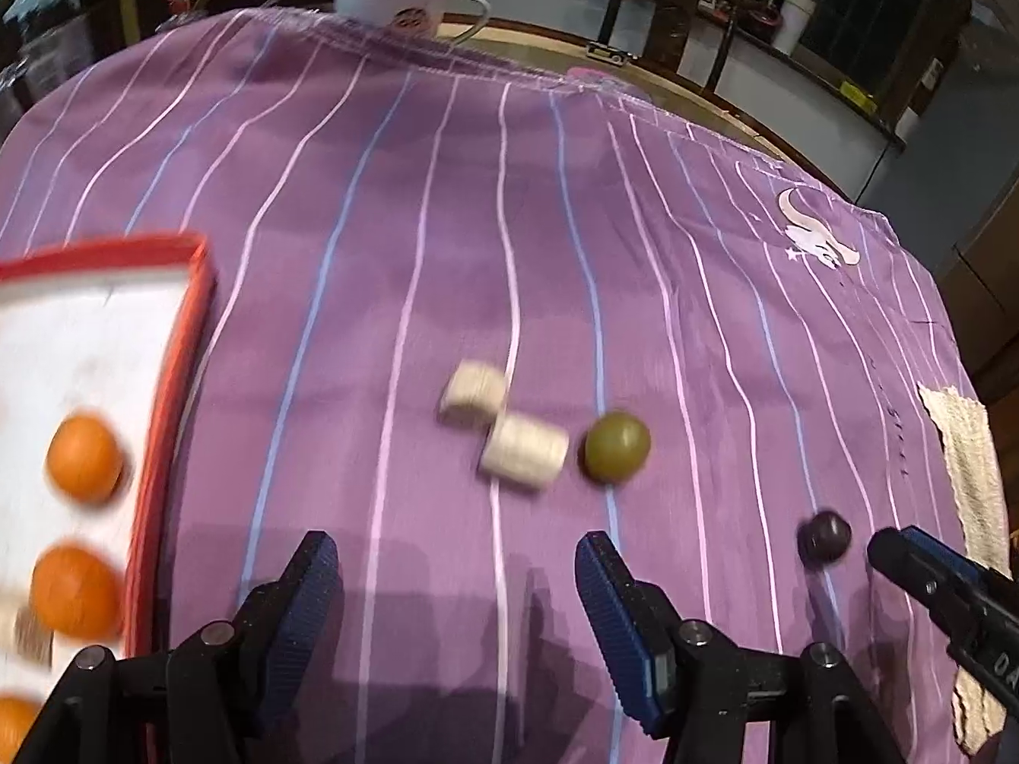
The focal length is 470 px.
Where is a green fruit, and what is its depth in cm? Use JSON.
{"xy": [617, 446], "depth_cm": 16.3}
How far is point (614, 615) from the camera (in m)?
0.083
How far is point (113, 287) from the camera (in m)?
0.184
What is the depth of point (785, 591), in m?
0.160
